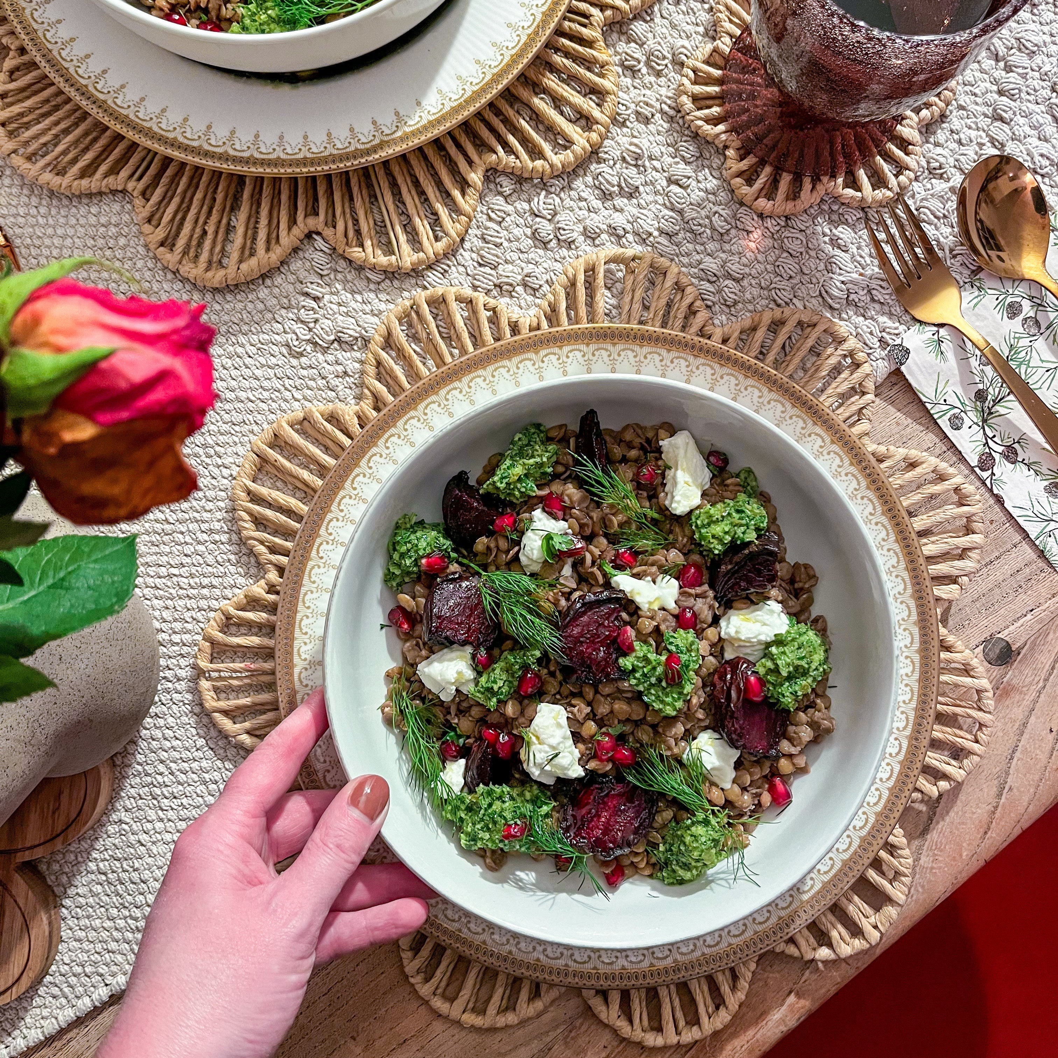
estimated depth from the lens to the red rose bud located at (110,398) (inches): 13.0
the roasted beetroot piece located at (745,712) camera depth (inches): 22.1
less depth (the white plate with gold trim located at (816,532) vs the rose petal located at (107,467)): rose petal
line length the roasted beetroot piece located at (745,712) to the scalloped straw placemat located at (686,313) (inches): 6.9
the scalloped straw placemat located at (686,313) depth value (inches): 23.8
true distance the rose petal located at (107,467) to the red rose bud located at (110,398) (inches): 0.7
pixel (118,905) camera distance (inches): 24.1
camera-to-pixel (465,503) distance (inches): 22.5
